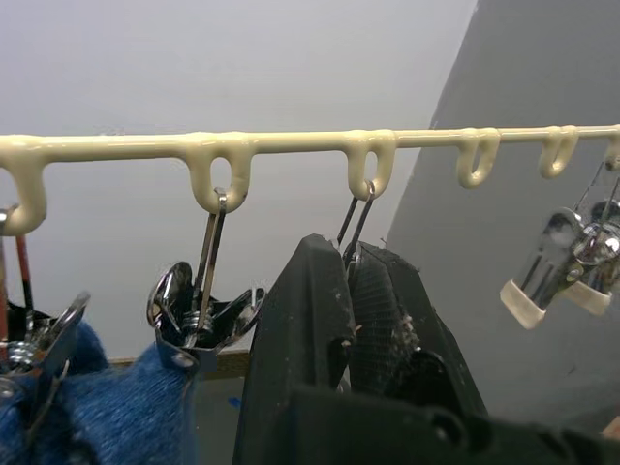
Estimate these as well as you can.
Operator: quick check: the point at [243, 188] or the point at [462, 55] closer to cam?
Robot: The point at [243, 188].
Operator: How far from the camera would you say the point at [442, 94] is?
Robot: 0.899 m.
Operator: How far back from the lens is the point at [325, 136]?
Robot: 0.112 m.
